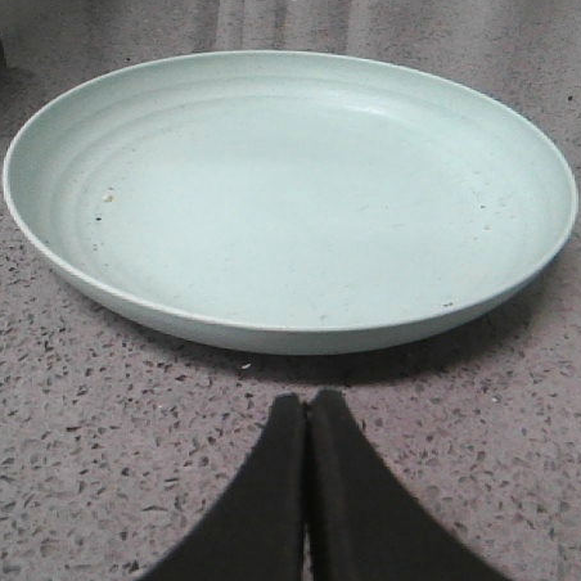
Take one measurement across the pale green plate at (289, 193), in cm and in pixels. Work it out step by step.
Real size ≈ 18.3 cm
Edges: (5, 202), (577, 202)
Size in the image = 577 - 5 = 572 px
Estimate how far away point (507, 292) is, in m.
0.174
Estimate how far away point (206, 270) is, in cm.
21.4
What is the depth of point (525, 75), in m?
0.384
